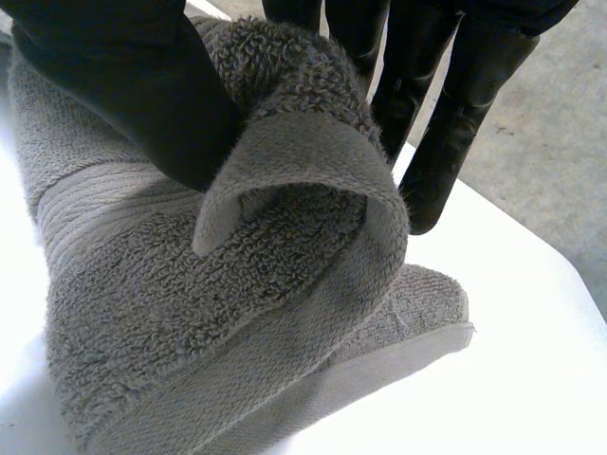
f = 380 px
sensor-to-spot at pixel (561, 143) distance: 602 millimeters
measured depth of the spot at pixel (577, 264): 651 millimeters
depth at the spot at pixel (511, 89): 604 millimeters
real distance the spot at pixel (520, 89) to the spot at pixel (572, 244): 283 millimeters
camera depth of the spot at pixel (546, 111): 596 millimeters
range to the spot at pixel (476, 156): 659 millimeters
